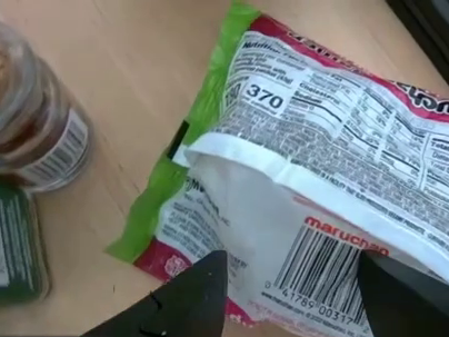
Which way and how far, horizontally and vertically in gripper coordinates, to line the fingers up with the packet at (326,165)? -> Right: 0.010 m, up: 0.029 m
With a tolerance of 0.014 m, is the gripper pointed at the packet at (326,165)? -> No
